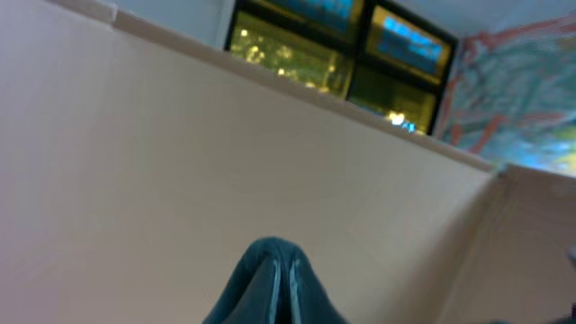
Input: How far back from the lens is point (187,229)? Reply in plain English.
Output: The camera is separated from point (187,229) by 57.9 centimeters.
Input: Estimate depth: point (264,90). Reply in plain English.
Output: The camera sees point (264,90) at a depth of 55.7 centimeters.
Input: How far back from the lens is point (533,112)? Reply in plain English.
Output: Point (533,112) lies at roughly 166.9 centimeters from the camera.
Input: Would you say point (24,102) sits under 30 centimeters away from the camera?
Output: nope
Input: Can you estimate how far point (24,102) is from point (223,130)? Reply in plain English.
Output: Straight-line distance, point (223,130) to point (24,102): 29.9 centimeters.
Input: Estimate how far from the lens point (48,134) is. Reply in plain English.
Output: In this image, the depth of point (48,134) is roughly 45.5 centimeters.
